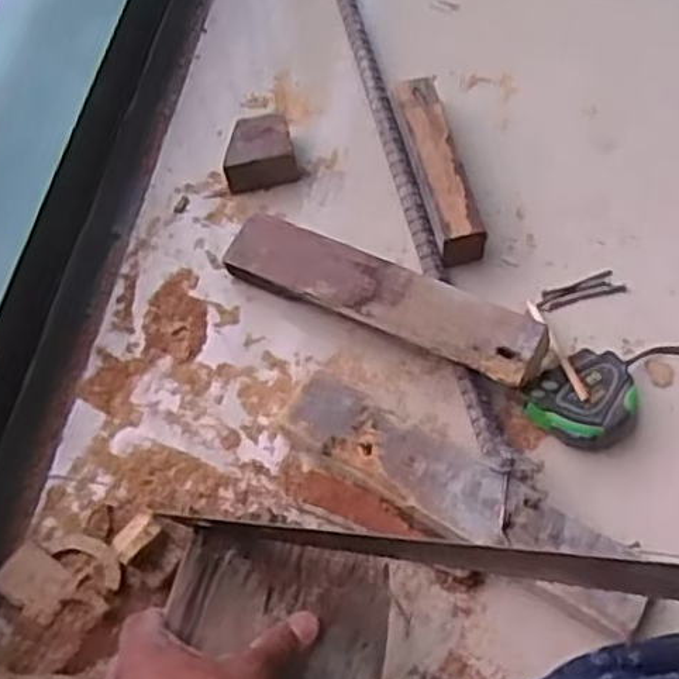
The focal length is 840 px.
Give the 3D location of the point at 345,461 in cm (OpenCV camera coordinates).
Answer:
(0.7, 9.2, 66.3)

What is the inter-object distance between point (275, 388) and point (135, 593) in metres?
0.18

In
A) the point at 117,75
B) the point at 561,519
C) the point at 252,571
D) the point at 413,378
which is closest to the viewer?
the point at 252,571

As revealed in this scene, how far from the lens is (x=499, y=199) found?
2.525ft

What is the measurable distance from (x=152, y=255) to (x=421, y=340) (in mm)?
273

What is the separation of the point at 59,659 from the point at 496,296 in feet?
1.42

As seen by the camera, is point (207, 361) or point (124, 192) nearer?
point (207, 361)

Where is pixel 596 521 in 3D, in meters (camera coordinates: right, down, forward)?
(0.201, 0.141, 0.652)

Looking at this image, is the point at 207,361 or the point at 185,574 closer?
the point at 185,574

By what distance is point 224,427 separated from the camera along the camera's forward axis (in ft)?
2.34

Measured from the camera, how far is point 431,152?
2.414 feet

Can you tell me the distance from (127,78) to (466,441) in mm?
466

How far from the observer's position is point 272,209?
2.620 ft

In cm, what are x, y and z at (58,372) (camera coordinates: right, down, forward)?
(-23.3, 2.5, 74.7)

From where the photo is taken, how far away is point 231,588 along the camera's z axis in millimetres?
525

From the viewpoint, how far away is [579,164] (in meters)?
0.80

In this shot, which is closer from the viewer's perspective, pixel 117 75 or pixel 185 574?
pixel 185 574

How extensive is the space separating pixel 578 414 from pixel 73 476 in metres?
0.40

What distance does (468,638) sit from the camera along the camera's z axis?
63.2 centimetres

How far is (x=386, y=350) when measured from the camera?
0.74 m

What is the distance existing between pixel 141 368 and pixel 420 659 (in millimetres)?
324

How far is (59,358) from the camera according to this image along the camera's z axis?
2.458 feet

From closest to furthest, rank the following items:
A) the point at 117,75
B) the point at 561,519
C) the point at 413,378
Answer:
the point at 561,519, the point at 413,378, the point at 117,75
